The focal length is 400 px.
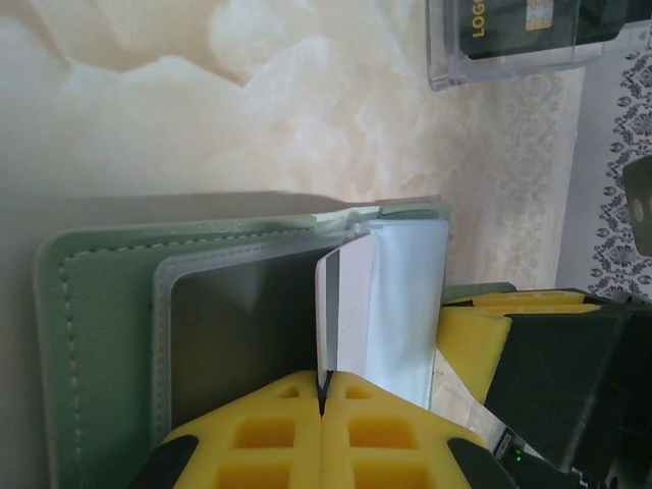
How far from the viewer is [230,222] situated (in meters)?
0.082

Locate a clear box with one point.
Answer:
(448, 62)

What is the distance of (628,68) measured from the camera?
524 millimetres

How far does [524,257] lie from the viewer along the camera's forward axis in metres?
0.352

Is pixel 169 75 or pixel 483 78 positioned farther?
pixel 483 78

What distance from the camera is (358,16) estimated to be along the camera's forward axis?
114 mm

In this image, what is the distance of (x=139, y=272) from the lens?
0.222 ft

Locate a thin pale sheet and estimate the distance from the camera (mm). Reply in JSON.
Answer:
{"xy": [351, 295], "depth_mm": 116}

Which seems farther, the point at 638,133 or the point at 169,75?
the point at 638,133

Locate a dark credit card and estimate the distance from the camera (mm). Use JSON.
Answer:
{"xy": [499, 22], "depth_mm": 146}

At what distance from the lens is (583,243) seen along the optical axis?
1.891 feet

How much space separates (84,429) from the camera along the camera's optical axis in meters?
0.065

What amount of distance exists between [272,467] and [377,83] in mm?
111

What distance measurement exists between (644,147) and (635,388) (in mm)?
541

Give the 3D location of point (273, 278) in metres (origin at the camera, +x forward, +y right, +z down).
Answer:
(0.091, -0.010, 0.007)

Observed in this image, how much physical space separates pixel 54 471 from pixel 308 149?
8.4 cm

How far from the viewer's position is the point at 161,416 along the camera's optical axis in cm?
7.4

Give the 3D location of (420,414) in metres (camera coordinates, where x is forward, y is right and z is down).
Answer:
(0.071, 0.018, 0.029)

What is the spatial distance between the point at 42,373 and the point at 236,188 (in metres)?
0.049

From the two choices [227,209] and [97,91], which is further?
[227,209]
